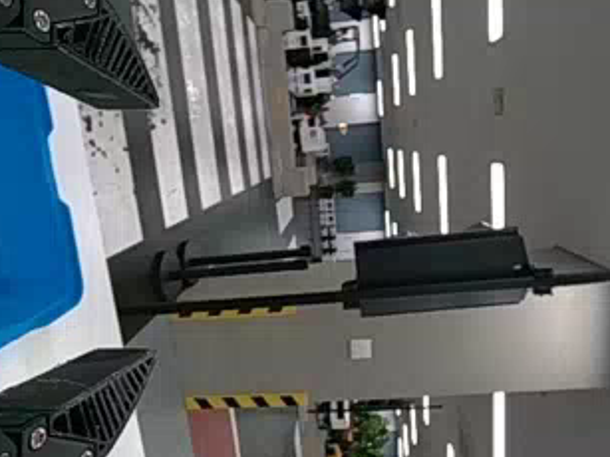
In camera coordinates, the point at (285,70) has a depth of 733.1 cm.
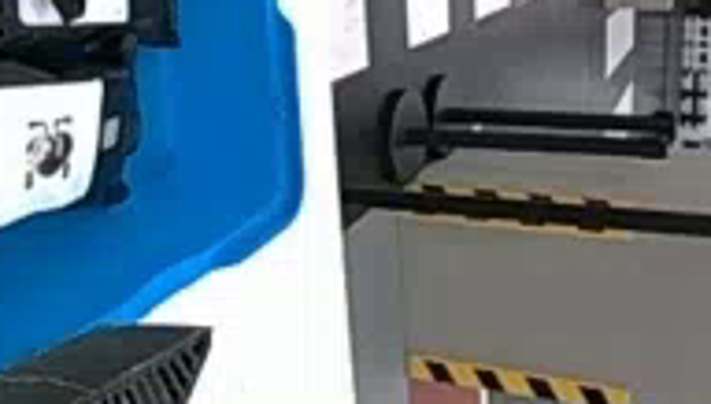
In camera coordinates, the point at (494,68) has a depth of 367.9 cm.
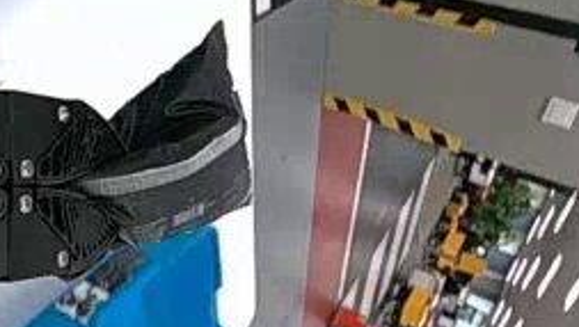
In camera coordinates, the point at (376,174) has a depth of 460.3 cm.
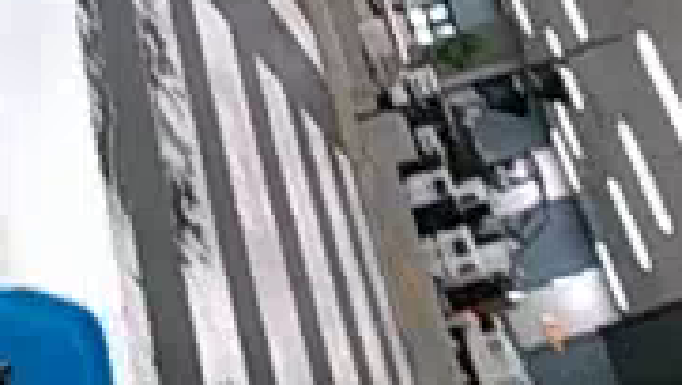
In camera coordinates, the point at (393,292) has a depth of 721.1 cm.
